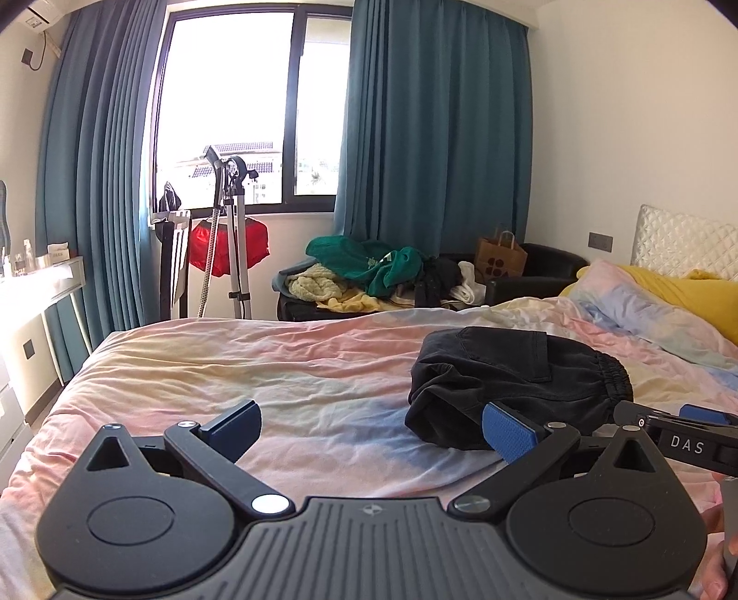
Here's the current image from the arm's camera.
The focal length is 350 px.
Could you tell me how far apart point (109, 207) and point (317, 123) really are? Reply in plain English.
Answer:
It comes to 1.34 metres.
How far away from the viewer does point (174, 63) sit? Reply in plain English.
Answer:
About 1.46 metres.
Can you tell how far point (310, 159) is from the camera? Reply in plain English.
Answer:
Roughly 1.90 metres.
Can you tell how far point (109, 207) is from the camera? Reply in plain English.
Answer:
It's about 1.43 metres away.
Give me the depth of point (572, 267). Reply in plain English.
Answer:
It's about 1.69 metres away.
